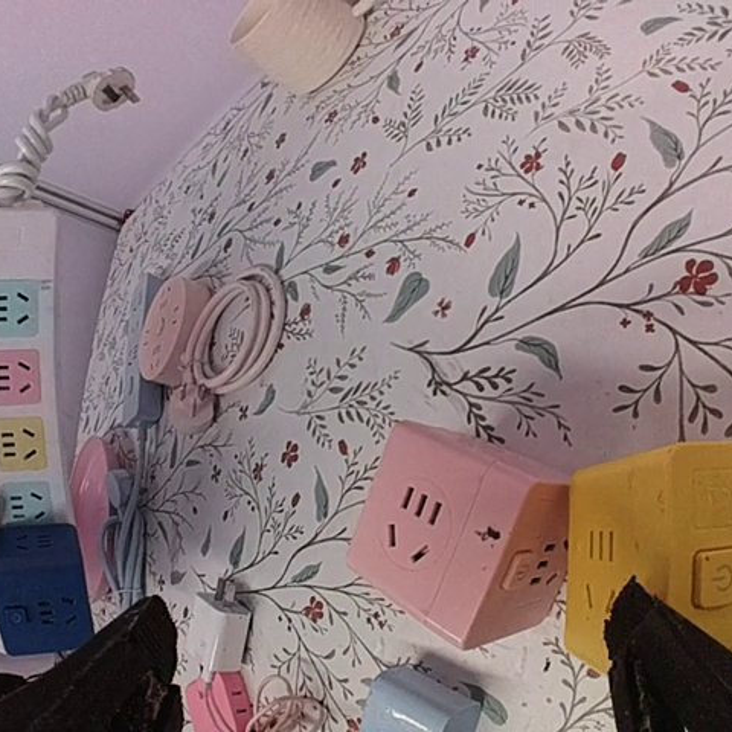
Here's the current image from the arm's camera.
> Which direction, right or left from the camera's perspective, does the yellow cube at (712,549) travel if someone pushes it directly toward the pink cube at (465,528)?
Left
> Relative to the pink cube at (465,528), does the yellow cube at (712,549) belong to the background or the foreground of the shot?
The foreground
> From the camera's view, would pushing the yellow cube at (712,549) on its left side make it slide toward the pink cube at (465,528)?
No
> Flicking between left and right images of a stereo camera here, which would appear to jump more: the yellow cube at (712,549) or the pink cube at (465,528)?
The yellow cube
